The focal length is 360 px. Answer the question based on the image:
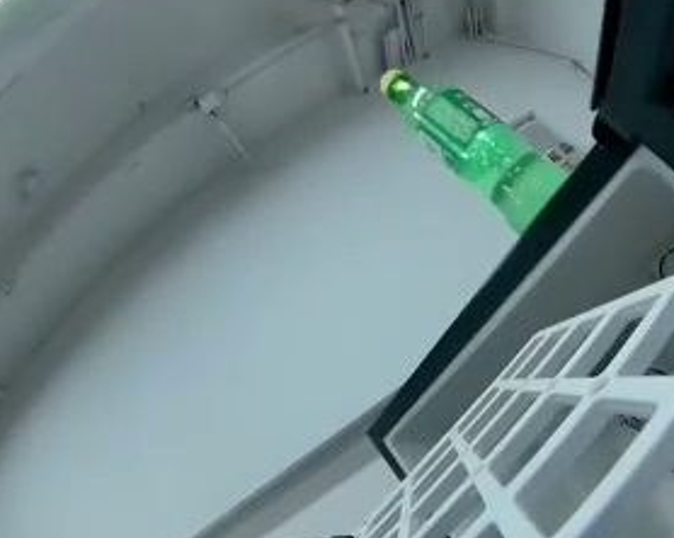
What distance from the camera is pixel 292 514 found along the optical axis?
1.229m

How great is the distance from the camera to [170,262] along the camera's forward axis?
1.993 m

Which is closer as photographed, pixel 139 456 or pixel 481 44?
pixel 139 456

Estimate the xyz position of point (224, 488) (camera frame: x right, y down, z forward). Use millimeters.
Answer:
(-492, 857, 1312)

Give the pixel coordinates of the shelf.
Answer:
(578, 427)

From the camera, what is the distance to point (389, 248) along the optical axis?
62.98 inches

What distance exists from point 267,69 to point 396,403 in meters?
2.040

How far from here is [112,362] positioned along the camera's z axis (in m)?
1.824

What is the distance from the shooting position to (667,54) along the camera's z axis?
0.273ft

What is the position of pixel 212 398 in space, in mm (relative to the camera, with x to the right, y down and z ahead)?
(-558, 540, 1521)

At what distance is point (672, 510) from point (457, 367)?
14.42 inches

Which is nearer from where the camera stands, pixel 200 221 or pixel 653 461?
pixel 653 461

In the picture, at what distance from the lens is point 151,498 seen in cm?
140.1

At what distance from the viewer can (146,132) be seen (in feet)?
6.125

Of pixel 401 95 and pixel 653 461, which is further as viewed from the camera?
pixel 401 95

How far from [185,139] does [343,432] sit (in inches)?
65.83

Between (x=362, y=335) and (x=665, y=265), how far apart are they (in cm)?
121.3

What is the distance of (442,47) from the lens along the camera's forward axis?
2.214 metres
